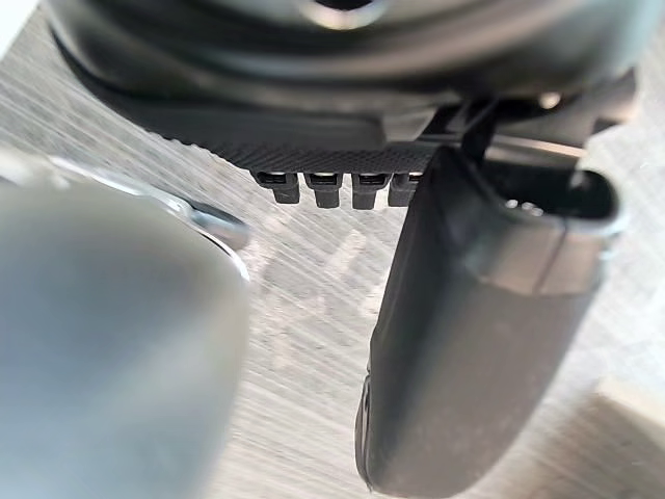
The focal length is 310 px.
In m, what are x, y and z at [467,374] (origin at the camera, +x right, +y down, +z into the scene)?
(0.021, 0.019, 0.054)

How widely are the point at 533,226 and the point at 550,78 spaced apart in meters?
0.020

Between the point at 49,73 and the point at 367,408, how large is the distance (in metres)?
0.693

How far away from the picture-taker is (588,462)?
1.010 meters

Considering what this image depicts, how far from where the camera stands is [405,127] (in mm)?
50

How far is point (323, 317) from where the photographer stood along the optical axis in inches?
26.04

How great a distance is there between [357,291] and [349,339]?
4.37 inches

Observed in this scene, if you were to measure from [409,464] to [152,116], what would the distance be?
86mm

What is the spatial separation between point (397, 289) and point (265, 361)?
638 mm

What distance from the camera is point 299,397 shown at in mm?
683

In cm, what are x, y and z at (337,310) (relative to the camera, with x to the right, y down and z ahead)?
(-1.8, 9.7, 66.7)

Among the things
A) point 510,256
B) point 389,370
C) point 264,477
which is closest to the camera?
point 510,256

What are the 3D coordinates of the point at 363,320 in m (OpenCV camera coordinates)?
(0.039, 0.123, 0.688)

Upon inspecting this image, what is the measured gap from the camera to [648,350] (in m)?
0.991

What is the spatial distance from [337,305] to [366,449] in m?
0.584

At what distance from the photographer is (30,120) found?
47.3 cm

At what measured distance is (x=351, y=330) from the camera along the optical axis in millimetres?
686

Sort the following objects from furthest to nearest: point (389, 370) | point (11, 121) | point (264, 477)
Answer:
point (264, 477) → point (11, 121) → point (389, 370)

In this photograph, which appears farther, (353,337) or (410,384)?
(353,337)

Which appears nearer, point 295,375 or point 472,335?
point 472,335

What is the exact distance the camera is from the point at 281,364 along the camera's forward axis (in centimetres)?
65.6

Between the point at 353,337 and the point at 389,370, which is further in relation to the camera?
the point at 353,337

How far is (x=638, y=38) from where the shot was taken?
0.126 feet
